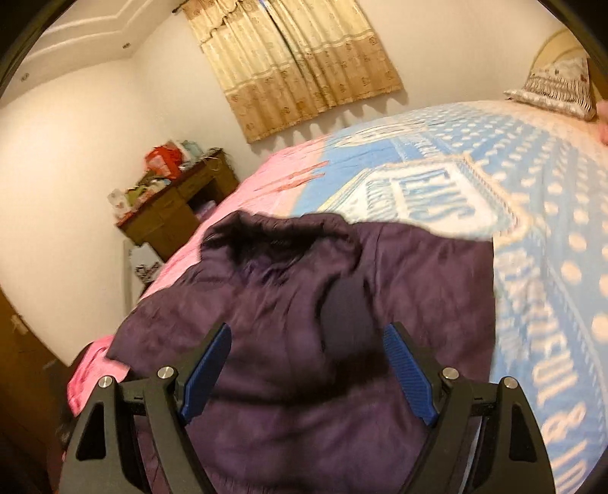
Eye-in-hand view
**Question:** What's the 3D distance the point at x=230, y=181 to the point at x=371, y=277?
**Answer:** 215.9 cm

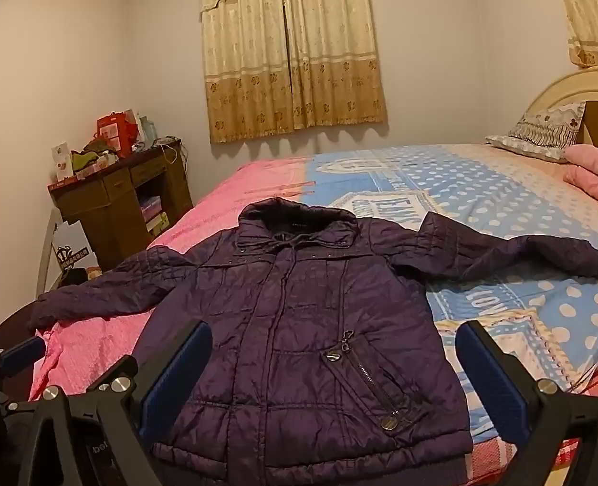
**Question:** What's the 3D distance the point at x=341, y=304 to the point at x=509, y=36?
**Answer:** 237.1 cm

